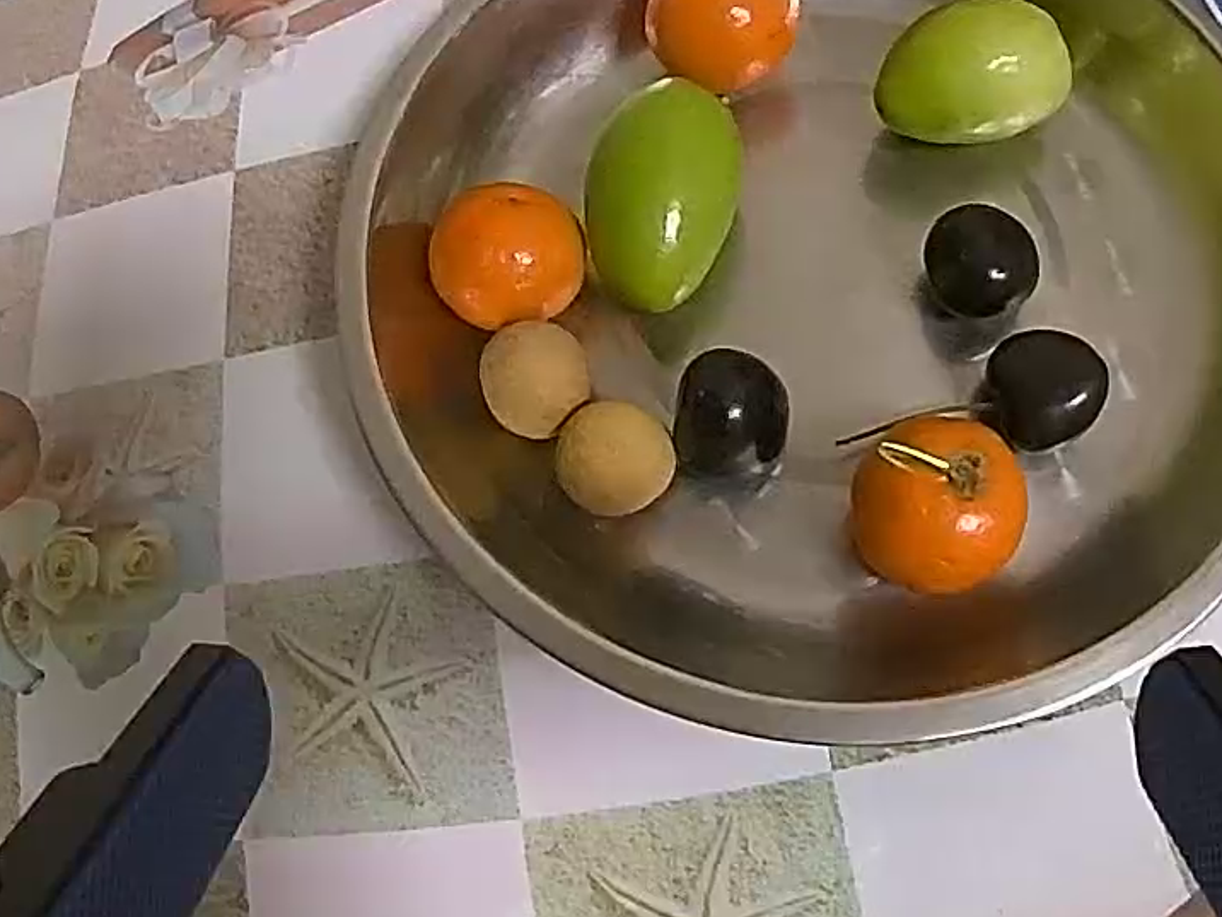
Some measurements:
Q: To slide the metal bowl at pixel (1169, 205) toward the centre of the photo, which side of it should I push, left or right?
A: right
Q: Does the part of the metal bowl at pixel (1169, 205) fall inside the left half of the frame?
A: no
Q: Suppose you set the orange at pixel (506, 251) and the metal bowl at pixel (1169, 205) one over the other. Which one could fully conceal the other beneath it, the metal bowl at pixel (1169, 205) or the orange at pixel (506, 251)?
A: the metal bowl
